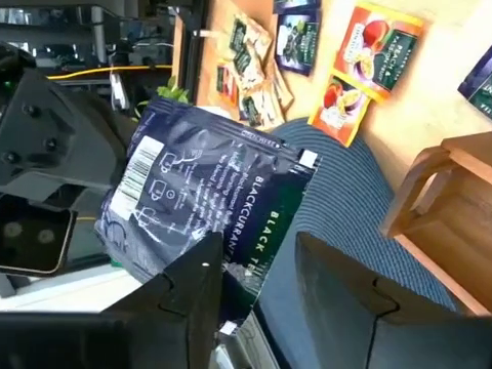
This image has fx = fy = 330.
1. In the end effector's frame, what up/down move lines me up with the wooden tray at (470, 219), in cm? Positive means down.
4.2
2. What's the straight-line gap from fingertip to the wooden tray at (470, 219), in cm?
19.3
